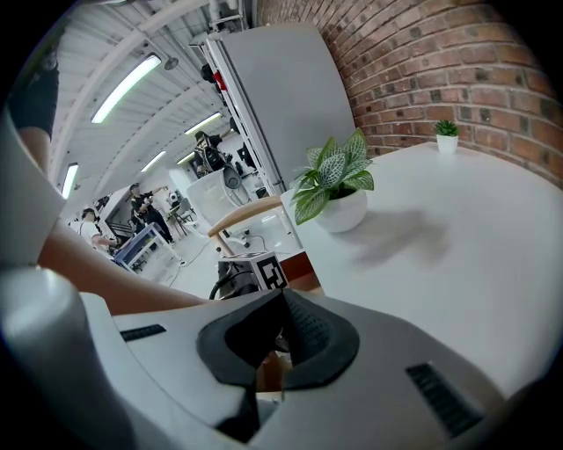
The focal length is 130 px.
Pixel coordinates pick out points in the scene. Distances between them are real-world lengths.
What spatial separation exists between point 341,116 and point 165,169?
553.4 centimetres

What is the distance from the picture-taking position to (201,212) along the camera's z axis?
46.51 inches

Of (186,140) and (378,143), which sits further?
(186,140)

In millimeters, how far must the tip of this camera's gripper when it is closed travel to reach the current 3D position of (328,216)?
79

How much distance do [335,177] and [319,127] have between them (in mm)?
661

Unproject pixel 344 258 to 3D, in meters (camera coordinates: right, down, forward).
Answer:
(0.055, 0.031, 0.111)

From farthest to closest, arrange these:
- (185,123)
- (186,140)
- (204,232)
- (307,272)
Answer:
(186,140)
(185,123)
(204,232)
(307,272)

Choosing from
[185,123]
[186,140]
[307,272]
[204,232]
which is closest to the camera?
[307,272]

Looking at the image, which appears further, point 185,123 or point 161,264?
point 185,123

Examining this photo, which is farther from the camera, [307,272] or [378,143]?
[378,143]

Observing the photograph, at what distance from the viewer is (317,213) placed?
0.10 metres

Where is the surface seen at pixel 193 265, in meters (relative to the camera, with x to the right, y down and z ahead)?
(-1.378, 0.644, 1.802)

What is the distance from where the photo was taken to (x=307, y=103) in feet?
1.64

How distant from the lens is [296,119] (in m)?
0.54

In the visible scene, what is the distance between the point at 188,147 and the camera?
3.60m

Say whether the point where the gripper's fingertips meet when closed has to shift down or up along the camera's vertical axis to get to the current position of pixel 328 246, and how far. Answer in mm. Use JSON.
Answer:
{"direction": "up", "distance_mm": 31}

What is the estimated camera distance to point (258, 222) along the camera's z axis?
2.00 meters

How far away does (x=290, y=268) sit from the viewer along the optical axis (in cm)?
37.4

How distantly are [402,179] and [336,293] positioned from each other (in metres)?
0.22

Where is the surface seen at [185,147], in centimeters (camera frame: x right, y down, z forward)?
(-331.6, -264.5, 355.9)

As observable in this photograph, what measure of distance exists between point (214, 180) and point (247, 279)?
135.3 cm

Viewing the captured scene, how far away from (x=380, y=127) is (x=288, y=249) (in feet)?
3.88

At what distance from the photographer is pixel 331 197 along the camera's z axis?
0.374 ft

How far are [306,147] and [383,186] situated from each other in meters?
0.54

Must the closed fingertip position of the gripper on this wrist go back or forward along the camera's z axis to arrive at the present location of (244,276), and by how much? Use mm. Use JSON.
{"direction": "forward", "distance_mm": 64}

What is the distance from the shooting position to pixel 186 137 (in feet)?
11.10

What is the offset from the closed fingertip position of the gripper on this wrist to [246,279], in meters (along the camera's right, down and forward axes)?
(-0.042, 0.023, 0.064)
